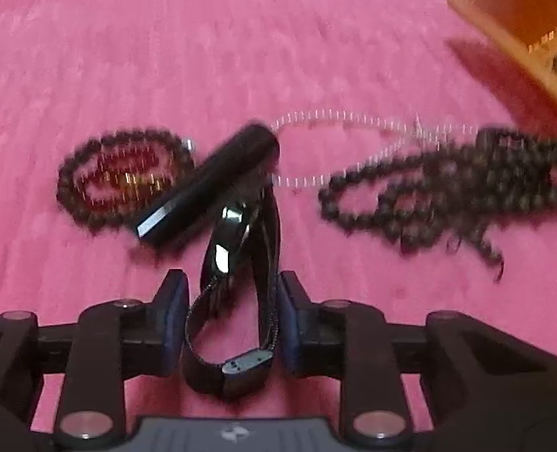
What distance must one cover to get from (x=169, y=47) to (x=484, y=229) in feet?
0.711

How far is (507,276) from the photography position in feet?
0.595

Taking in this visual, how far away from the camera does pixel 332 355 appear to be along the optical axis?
10.1 cm

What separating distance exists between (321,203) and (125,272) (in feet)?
0.274

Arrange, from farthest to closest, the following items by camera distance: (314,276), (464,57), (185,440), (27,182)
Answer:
1. (464,57)
2. (27,182)
3. (314,276)
4. (185,440)

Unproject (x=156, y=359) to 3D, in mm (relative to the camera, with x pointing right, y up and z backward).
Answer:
(-24, -28, -98)

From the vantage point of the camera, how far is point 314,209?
0.671ft

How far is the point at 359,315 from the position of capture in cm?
10.1

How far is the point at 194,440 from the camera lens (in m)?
0.062

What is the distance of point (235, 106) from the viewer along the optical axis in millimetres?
254

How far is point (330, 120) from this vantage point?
0.247 metres

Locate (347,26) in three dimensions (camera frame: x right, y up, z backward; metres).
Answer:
(0.049, 0.136, -0.322)

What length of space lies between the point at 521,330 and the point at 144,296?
0.136 m

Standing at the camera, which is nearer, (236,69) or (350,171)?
(350,171)

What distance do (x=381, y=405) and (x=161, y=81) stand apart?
0.795ft

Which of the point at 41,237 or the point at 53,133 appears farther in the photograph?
the point at 53,133

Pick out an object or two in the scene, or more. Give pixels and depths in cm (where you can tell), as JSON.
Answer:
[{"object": "pink bedspread", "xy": [180, 5], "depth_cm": 34.4}, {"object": "black watch", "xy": [230, 252]}, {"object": "black bar-shaped case", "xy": [207, 179], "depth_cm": 19.0}, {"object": "clear bead string", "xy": [341, 125]}]

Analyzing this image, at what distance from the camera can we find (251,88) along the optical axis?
26.5 cm
